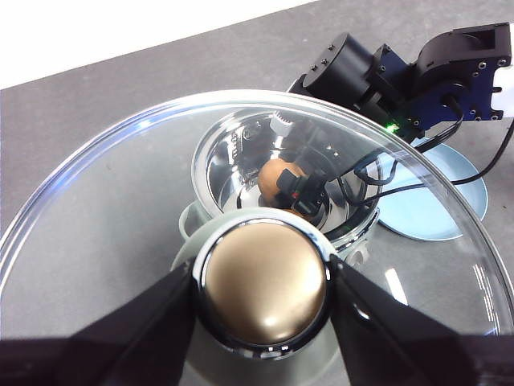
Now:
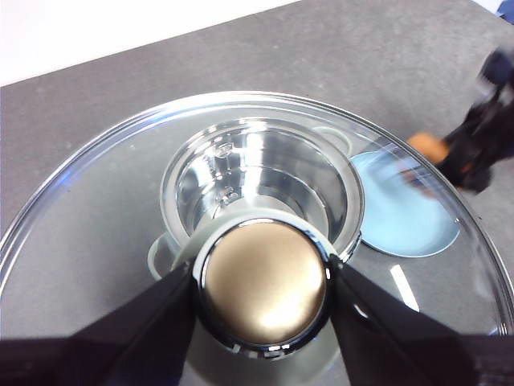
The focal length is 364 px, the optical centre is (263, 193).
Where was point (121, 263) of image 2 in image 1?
[154, 233]
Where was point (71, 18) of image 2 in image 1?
[116, 11]
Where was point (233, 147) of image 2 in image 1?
[260, 130]
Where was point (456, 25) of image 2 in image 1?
[488, 20]
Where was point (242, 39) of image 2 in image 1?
[273, 33]
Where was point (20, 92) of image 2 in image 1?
[68, 79]
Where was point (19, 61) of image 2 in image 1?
[68, 51]
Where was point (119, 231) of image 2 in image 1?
[153, 205]
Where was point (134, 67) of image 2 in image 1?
[171, 59]
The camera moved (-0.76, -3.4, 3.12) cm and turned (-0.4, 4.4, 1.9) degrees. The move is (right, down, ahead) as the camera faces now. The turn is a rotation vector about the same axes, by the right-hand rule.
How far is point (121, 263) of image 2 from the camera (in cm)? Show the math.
Match in image 1: (154, 233)
Lens distortion: small
Corrected for the turn = (154, 233) rotated by (0.4, -4.4, -1.9) degrees = (124, 236)
Shift in y = 236 - 263 = -27 px
Pixels from centre = 236 - 193 = 43 px
Depth = (focal length * move down - pixels from centre * move ahead) / shift = (364 * (-3.4) - 43 * 3.12) / (-27) = (-1237.6 - 134.16) / (-27) = -1371.76 / (-27) = 50.8 cm
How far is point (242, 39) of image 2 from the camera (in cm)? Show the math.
Match in image 1: (273, 33)
Lens distortion: small
Corrected for the turn = (273, 33) rotated by (0.4, -4.4, -1.9) degrees = (240, 30)
Shift in y = 30 - 39 = -9 px, too small to triangulate
Estimated depth ~ 82.6 cm
